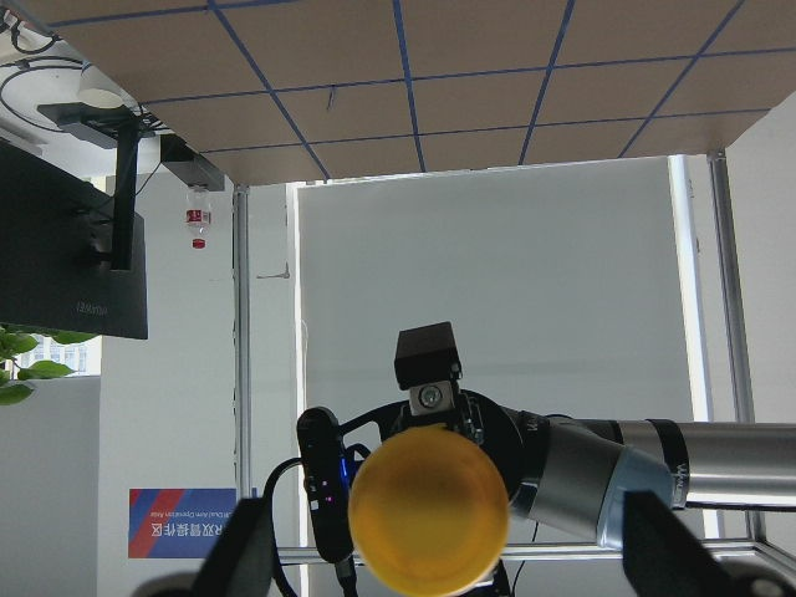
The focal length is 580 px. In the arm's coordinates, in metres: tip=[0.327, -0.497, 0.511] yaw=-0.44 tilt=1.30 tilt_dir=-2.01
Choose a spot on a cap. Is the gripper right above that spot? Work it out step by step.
Cap: pixel (429, 513)
Going straight down, the gripper lands: above the image
Error right in the image ≈ -0.001 m
Error up in the image ≈ -0.078 m
Image right, in the arm's axes = (cos(yaw), sin(yaw)) = (cos(-0.44), sin(-0.44)) = (0.905, -0.426)
Image up, in the arm's axes = (-sin(yaw), cos(yaw)) = (0.426, 0.905)
Move = error right × image right + error up × image up = -0.001 × (0.905, -0.426) + (-0.078) × (0.426, 0.905) = (-0.034, -0.070) m
Goal = tip + move = (0.327, -0.497) + (-0.034, -0.070) = (0.293, -0.567) m
Length of the move = √((-0.034)² + (-0.070)²) = 0.078 m
Lined up (within 0.02 m)? 0.078 ≥ 0.02, so no
